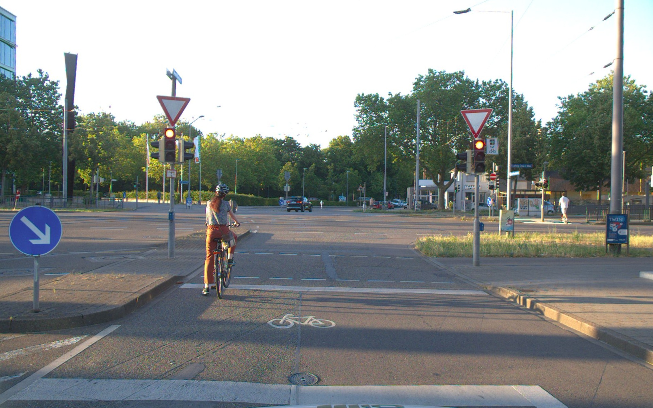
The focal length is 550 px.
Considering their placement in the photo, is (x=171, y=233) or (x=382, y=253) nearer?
(x=382, y=253)

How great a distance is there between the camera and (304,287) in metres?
10.0

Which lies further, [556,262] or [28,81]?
[28,81]

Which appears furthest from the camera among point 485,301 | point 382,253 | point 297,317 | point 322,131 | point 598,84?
point 598,84

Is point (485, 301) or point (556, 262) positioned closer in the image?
point (485, 301)

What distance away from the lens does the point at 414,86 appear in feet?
226

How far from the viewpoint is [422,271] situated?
13.1 meters

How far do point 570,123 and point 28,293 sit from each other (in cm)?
6925

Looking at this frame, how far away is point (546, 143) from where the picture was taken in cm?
7203

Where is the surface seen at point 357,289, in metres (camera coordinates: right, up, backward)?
(0.48, -1.55, -10.12)

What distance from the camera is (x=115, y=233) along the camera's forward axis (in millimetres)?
22552

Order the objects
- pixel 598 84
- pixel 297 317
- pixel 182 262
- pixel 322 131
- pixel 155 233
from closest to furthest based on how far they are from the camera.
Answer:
pixel 297 317 < pixel 182 262 < pixel 155 233 < pixel 322 131 < pixel 598 84

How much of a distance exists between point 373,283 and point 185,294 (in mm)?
3706

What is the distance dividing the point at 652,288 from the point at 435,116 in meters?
59.0

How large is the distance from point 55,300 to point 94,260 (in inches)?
262

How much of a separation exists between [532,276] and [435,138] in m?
58.4

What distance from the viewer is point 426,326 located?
720cm

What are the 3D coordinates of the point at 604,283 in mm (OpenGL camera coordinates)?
(5149, -1485, -10352)

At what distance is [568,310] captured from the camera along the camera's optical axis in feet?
25.3

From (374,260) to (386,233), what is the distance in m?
10.8

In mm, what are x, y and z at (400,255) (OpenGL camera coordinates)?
(2081, -1589, -16609)

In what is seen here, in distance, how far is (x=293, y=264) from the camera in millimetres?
13538

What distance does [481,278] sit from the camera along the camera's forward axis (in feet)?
39.2
